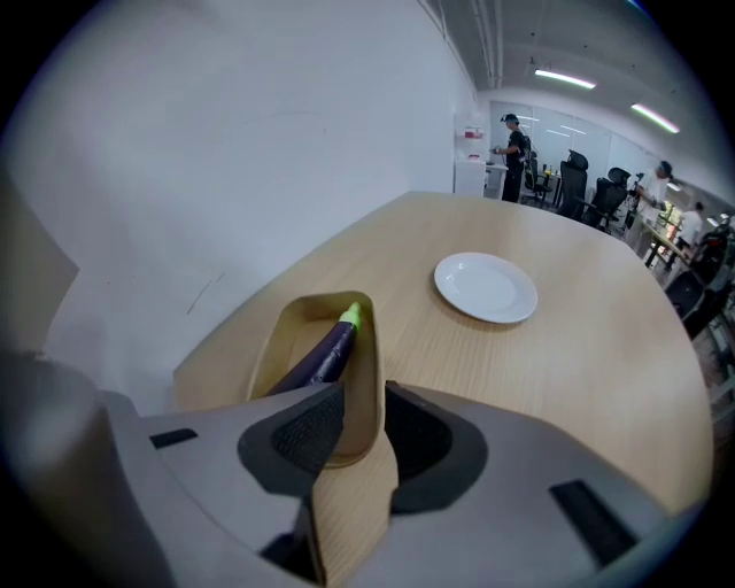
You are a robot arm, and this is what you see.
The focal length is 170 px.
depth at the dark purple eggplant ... 0.138 metres
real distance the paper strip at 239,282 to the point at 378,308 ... Paper strip not visible
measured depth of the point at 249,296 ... 0.313 metres
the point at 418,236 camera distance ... 0.369 metres
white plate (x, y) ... 487,286
